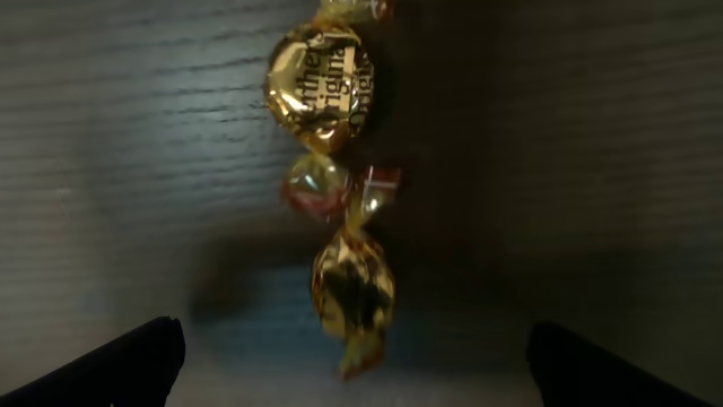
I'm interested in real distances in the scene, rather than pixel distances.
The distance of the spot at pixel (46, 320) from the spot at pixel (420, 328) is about 107mm.
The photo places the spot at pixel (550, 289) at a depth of 100mm.
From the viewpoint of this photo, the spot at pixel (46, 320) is 105mm away.
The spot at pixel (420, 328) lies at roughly 104mm from the camera.
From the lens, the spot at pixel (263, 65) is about 86mm away.
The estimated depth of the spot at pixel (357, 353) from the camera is 94mm.
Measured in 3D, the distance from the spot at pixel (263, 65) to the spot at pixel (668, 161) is 101mm.
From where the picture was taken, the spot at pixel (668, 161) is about 91mm away.
